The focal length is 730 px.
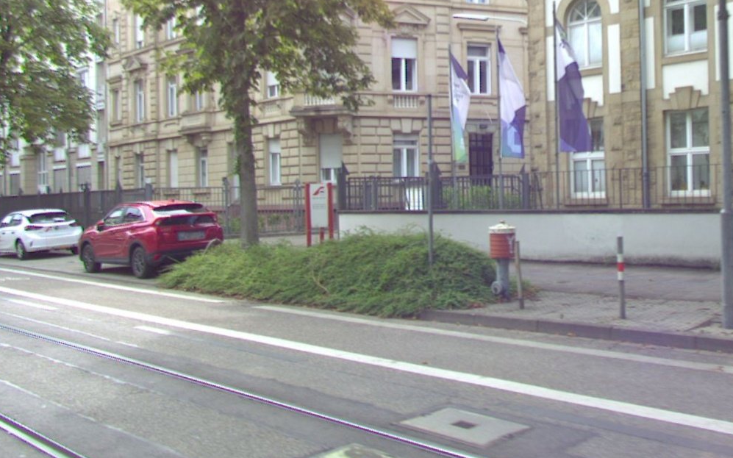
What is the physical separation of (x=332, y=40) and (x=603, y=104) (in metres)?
8.39

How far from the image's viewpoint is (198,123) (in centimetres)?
3628

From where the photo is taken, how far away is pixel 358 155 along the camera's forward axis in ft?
97.8

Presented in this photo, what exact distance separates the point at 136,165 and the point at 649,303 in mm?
36871

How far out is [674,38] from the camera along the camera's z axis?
18319 millimetres

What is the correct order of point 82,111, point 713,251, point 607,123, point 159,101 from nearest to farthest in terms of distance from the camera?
point 713,251 → point 607,123 → point 82,111 → point 159,101

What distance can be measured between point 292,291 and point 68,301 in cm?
429

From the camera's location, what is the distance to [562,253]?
46.0 ft

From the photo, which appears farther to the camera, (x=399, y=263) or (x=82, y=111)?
(x=82, y=111)

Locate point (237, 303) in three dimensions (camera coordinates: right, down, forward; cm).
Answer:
(-212, 121, 1307)

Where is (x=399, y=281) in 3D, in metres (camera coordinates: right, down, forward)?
(0.52, 0.76, 10.93)

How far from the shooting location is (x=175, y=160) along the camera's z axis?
129 ft

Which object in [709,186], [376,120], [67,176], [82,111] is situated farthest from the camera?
[67,176]

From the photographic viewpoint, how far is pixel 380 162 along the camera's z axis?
98.4ft

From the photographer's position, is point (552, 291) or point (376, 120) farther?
point (376, 120)

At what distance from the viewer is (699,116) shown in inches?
722

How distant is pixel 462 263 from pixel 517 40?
75.1 ft

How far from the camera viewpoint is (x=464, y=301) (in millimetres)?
10033

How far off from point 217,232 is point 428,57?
15.9 meters

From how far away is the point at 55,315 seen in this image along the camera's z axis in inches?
469

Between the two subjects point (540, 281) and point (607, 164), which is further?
point (607, 164)

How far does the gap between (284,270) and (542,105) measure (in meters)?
11.5

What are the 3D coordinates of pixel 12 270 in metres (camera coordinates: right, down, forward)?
(-9.70, 1.09, 22.46)
